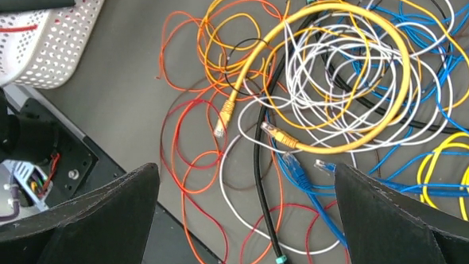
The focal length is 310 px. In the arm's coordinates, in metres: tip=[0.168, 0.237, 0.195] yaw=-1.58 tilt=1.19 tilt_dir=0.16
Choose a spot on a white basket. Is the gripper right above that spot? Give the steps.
White basket: pixel (40, 57)
Going straight down, the gripper lands at: (314, 193)
Error right in the image ≈ -0.361 m
Error up in the image ≈ 0.188 m
Image right, in the arm's axes = (cos(yaw), sin(yaw)) = (cos(-1.58), sin(-1.58)) = (-0.009, -1.000)
Image up, in the arm's axes = (-sin(yaw), cos(yaw)) = (1.000, -0.009)
Move = error right * image right + error up * image up = -0.361 * (-0.009, -1.000) + 0.188 * (1.000, -0.009) = (0.191, 0.359) m
New position = tip + move = (0.168, 0.237) + (0.191, 0.359) = (0.359, 0.596) m
Distance to move = sqrt(0.191^2 + 0.359^2) = 0.407 m
Lined up (within 0.02 m)? 0.407 >= 0.02, so no
